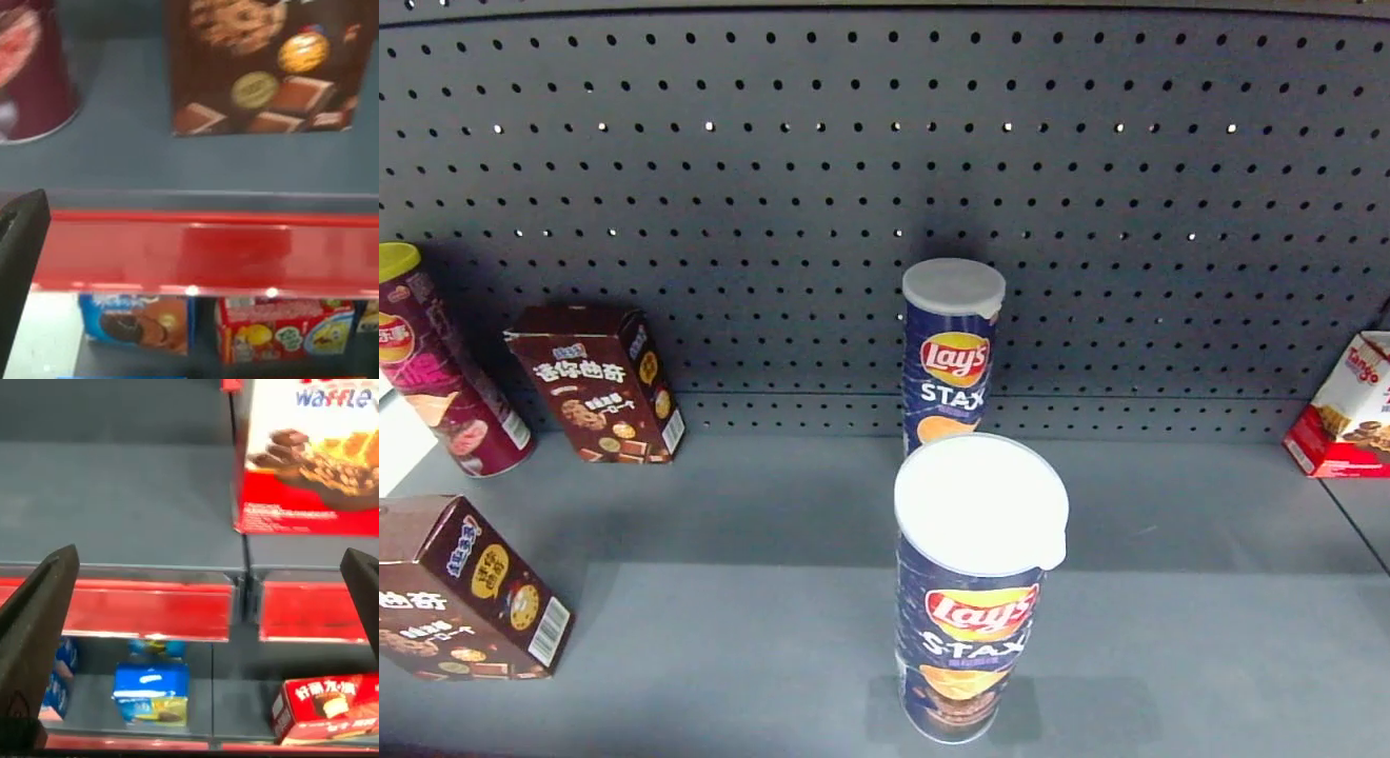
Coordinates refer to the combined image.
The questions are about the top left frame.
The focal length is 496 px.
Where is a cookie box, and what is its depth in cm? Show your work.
Location: (269, 45)
Edge pixels: (168, 48), (372, 48)
Size in pixels = 372 - 168 = 204 px
Real size ≈ 8.6 cm
Distance from the camera = focal length · real size / size in pixels = 496 · 8.6 / 204 = 20.9 cm
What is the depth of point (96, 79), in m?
0.271
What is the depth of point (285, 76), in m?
0.216
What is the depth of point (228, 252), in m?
0.221
